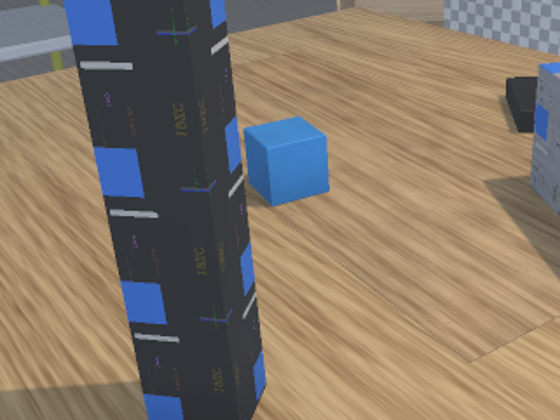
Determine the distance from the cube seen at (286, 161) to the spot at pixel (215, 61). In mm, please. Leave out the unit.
257
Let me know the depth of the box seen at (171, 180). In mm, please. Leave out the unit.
292
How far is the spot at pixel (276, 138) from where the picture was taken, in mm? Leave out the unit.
546
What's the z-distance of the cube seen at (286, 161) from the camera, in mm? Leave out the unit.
542
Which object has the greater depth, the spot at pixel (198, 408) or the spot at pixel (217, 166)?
spot at pixel (198, 408)
